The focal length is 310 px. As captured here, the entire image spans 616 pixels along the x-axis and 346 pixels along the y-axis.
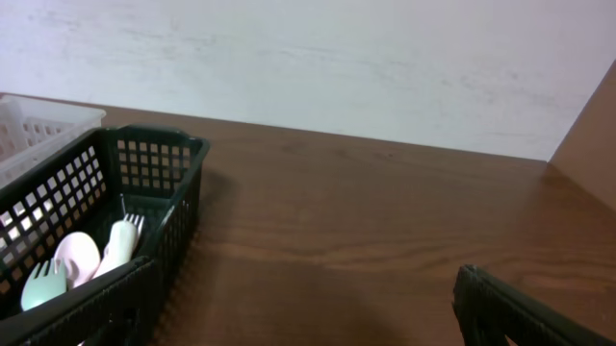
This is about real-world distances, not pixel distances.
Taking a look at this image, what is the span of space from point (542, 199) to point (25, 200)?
0.671m

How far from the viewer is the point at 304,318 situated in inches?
10.68

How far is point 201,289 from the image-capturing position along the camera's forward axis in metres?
0.282

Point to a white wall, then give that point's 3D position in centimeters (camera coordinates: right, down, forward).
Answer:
(336, 66), at (5.6, -18.7, 55.5)

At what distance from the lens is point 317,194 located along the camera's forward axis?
0.438 metres

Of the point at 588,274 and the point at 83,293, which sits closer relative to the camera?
the point at 83,293

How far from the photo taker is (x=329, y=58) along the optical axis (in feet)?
1.799

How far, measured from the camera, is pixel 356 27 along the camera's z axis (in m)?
0.521

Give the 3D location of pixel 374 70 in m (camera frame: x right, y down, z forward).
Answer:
(0.125, -0.181, 0.559)

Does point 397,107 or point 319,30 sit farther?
point 397,107

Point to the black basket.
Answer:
(179, 213)

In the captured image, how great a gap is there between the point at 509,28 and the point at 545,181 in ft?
0.934

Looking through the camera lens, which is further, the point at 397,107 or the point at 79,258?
the point at 397,107

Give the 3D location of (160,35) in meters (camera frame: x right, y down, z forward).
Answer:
(-0.247, -0.234, 0.529)

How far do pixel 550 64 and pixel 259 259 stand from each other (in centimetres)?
60.5

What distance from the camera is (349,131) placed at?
62.3cm

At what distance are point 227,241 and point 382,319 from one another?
17.4cm

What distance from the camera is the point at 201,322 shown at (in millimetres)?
255

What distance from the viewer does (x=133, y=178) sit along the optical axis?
0.362 metres
